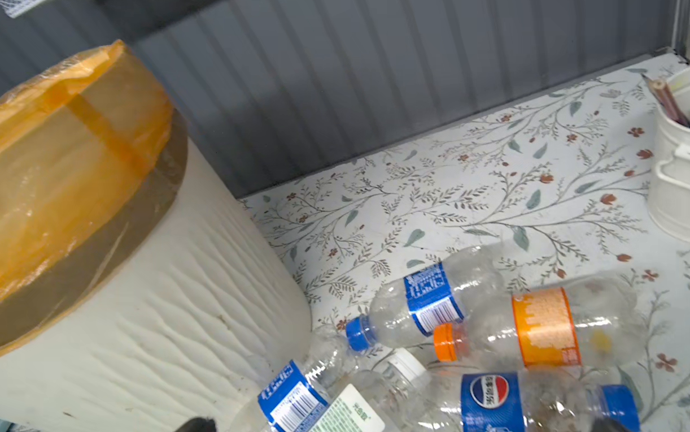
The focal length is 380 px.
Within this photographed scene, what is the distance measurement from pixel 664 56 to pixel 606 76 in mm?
75

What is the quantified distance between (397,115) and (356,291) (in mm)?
312

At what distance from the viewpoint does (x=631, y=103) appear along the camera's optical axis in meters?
0.438

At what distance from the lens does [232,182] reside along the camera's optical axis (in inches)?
30.59

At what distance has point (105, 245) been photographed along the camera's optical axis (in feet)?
0.854

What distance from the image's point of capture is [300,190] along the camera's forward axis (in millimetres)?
668

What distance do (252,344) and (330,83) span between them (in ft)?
1.325

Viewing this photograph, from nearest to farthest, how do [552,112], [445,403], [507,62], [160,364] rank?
[445,403], [160,364], [552,112], [507,62]

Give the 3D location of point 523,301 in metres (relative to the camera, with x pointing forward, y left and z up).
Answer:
(0.281, -0.141, -0.063)

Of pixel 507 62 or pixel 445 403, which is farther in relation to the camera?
pixel 507 62

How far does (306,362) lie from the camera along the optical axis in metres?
0.345

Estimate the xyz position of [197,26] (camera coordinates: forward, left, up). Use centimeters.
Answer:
(59.1, 20.5, 25.5)

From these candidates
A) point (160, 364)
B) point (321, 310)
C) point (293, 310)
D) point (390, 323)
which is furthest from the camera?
point (321, 310)

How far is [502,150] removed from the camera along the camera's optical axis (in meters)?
0.497

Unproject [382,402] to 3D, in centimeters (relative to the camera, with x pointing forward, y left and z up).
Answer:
(30.5, -3.2, -14.2)

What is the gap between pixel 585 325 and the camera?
24.8 centimetres

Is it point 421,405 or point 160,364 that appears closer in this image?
point 421,405

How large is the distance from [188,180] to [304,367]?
17.5 cm

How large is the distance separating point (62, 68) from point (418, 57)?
419mm

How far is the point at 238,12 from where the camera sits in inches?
22.35

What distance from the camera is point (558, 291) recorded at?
0.272m

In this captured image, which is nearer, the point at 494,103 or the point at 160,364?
the point at 160,364

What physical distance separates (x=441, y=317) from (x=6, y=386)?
299mm
